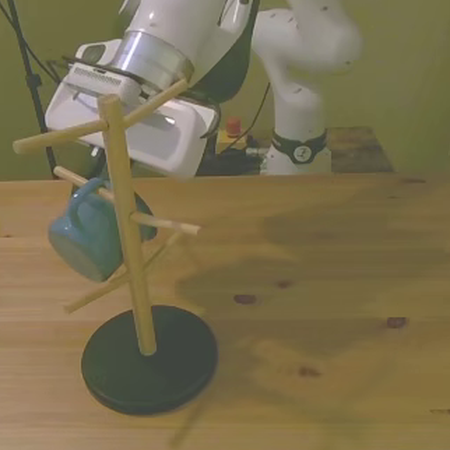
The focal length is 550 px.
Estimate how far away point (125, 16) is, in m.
0.650
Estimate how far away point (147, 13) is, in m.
0.599
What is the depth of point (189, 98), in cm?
59.4
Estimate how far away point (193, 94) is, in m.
0.593
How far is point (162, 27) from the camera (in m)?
0.590
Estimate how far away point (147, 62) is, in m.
0.583
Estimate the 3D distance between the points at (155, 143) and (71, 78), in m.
0.144
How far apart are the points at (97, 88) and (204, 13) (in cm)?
14.6
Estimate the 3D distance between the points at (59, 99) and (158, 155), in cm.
15.6
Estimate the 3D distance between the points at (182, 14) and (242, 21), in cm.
15.7
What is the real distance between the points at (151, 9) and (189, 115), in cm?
12.9
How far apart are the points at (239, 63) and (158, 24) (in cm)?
14.5
